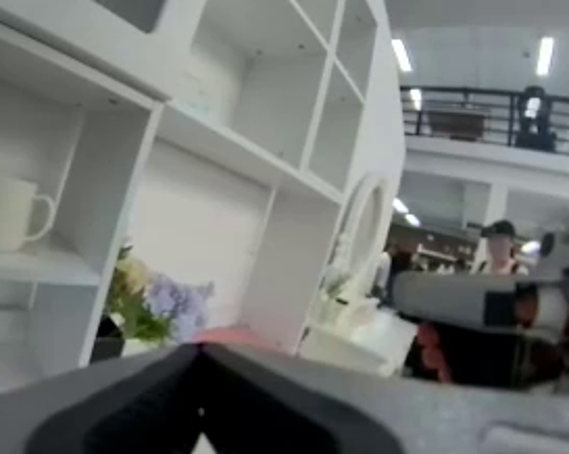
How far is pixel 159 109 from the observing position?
39.0 centimetres

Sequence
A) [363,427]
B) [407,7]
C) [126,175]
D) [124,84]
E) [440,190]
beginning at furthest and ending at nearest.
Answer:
[440,190]
[407,7]
[126,175]
[124,84]
[363,427]

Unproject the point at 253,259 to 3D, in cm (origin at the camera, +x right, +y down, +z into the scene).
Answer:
(-11.0, 11.9, 115.4)

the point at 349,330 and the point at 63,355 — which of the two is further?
the point at 349,330

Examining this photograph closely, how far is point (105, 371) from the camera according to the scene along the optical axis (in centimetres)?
8.0

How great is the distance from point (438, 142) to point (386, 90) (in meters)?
2.875

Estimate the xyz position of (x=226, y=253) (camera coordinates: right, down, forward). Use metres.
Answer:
(-0.186, 0.087, 1.018)

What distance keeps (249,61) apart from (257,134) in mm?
247

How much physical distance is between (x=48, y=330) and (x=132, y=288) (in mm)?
192

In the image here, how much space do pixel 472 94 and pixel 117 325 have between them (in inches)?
219.04

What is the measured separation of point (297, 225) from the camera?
3.660 feet

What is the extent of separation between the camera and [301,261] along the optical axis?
109.7 centimetres

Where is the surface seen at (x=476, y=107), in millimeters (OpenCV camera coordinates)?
(3038, -1726, 4590)

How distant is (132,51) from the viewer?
31.5 cm

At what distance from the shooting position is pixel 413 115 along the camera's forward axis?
4912mm

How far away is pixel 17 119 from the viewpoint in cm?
39.5

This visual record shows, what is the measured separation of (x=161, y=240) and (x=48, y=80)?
521mm

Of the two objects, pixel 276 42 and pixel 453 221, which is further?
pixel 453 221

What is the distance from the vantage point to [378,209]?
2.287 metres

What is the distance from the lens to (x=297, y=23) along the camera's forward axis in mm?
673

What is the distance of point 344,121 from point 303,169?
1.290 ft

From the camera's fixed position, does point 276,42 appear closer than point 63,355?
No

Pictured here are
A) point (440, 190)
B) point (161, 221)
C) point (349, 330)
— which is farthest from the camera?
point (440, 190)
